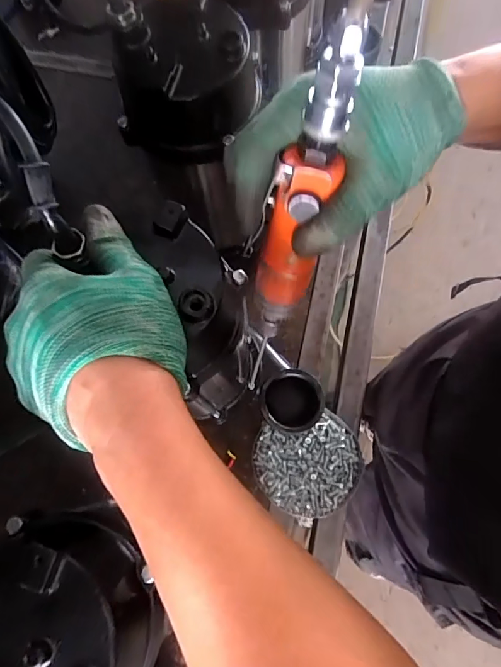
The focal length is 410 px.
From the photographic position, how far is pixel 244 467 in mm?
570

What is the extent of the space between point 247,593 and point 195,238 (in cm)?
20.7

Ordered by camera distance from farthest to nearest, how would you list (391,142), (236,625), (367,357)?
(367,357) > (391,142) > (236,625)

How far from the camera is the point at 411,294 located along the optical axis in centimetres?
148.4

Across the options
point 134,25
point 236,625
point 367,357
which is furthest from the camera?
point 367,357

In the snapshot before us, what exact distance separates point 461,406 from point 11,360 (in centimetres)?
29.8

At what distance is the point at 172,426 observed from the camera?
8.01 inches

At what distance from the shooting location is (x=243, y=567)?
180mm

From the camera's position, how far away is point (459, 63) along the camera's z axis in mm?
234

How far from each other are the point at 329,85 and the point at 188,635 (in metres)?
0.26

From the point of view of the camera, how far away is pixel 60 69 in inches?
31.20

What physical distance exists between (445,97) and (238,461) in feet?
1.56

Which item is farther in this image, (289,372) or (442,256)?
(442,256)

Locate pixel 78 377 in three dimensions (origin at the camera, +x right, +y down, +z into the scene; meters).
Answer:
(-0.088, 0.023, 0.213)

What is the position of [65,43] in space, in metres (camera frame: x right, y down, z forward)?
(-0.364, -0.571, 0.829)

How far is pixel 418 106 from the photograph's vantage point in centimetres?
22.9

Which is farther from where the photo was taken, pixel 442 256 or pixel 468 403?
pixel 442 256

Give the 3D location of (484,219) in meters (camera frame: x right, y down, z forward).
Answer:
(0.828, -0.403, 1.453)

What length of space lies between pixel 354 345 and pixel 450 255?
117.1 cm

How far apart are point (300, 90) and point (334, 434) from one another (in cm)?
42.1

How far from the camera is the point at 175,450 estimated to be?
0.20 metres

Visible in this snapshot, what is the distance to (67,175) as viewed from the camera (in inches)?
27.22

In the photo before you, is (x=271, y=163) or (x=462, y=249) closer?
(x=271, y=163)
